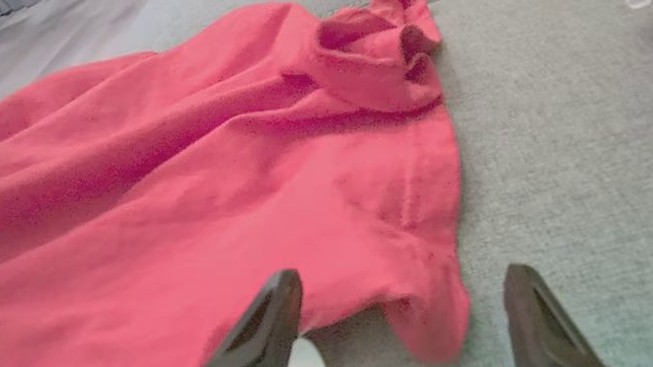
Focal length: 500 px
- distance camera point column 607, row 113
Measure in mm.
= 159
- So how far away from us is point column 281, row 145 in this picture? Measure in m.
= 0.196
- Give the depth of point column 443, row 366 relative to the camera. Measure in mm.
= 113
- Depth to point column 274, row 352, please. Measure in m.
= 0.087
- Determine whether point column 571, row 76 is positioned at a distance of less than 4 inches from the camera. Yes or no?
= No
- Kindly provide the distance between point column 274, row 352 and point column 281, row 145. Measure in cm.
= 11.8
